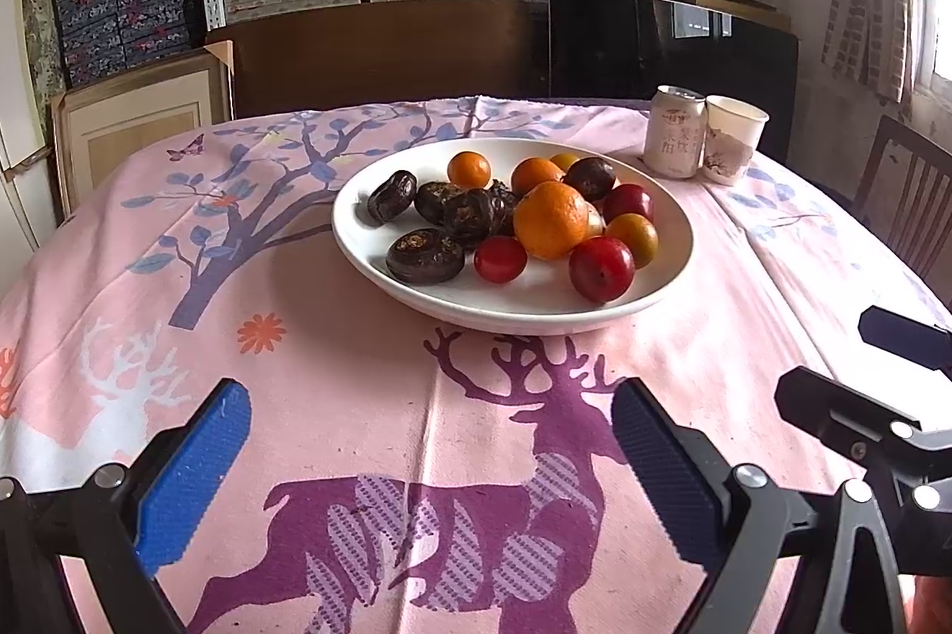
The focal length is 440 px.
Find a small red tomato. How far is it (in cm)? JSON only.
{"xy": [501, 259], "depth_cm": 25.9}
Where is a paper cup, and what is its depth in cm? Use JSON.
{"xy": [733, 122], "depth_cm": 35.5}
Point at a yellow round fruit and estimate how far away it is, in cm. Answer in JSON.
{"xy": [634, 230], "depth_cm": 25.8}
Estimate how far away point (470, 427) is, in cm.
19.6
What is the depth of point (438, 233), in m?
0.277
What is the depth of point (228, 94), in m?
1.040
